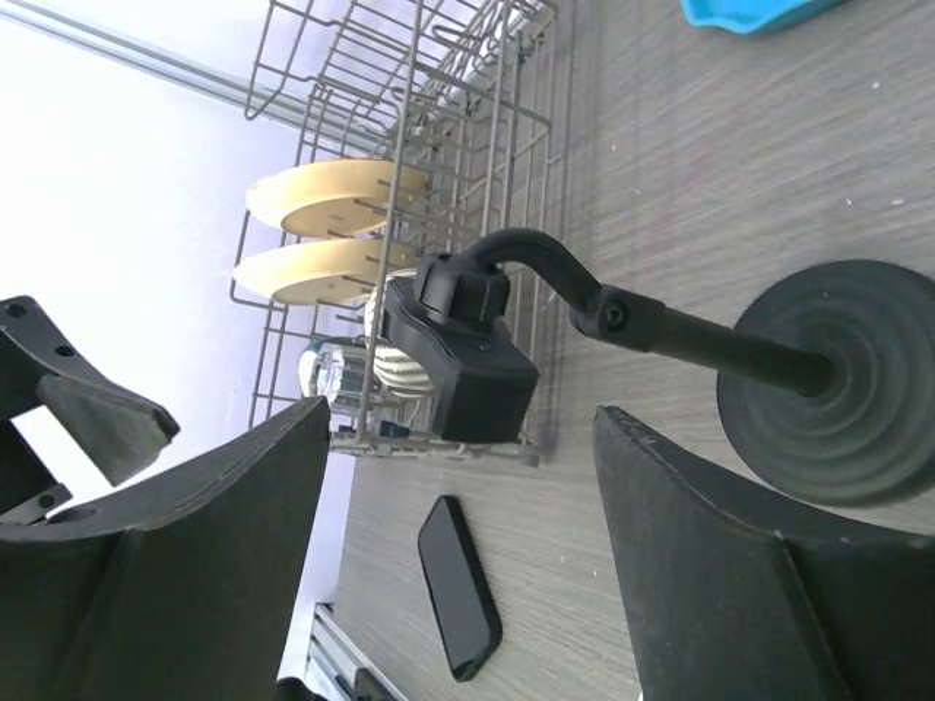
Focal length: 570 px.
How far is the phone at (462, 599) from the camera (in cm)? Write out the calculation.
Real span ≈ 15.0 cm
Edge pixels: (435, 504), (481, 667)
Span in pixels = √((481 − 435)² + (667 − 504)²) = 169 px
Depth = focal length × real span / span in pixels = 570 × 15.0 / 169 = 50.6 cm
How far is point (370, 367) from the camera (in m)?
0.344
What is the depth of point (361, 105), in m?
0.811
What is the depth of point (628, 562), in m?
0.119
